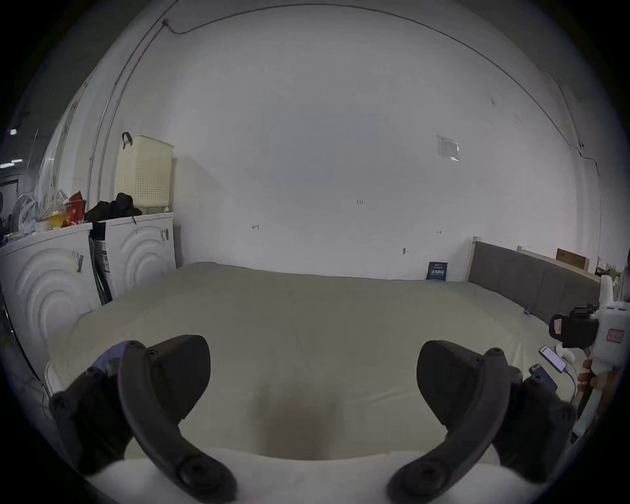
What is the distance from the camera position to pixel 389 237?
1141 millimetres

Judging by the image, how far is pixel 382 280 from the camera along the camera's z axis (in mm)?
1095

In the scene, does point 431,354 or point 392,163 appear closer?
point 431,354

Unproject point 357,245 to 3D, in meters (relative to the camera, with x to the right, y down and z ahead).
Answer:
(0.267, -0.046, 1.154)

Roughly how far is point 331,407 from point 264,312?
42.5 cm

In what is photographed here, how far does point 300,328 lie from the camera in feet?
1.866

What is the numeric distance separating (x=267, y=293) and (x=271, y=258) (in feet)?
1.306

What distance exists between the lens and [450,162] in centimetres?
102.3

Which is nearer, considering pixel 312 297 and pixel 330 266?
pixel 312 297

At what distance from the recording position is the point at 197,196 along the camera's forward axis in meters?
1.109

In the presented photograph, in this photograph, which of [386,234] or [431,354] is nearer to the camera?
[431,354]

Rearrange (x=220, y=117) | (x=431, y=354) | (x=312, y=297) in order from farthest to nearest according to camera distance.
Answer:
(x=220, y=117), (x=312, y=297), (x=431, y=354)

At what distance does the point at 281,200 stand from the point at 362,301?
2.457 feet

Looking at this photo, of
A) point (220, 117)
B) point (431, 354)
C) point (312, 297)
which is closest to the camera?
point (431, 354)

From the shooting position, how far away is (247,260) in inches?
46.72

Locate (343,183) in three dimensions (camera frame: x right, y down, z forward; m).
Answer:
(0.171, -0.427, 1.083)

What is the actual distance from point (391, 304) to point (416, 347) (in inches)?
11.97

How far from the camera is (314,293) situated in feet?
2.796

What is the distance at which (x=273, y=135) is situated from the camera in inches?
40.43

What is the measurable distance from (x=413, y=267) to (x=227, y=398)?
1.261 meters

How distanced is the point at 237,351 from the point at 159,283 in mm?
659

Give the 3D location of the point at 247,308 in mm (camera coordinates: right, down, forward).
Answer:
(-258, 212, 660)

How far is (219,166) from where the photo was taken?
107.0 cm
